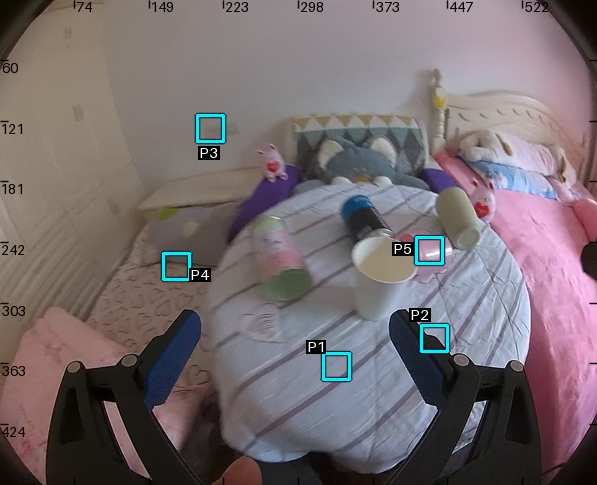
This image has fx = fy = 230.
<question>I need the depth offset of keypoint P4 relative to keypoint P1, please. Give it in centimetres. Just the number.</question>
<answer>83.1</answer>
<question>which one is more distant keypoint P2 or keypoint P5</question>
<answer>keypoint P5</answer>
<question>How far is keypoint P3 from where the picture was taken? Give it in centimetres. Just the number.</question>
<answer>130.1</answer>
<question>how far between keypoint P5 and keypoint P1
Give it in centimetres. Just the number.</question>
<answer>19.2</answer>
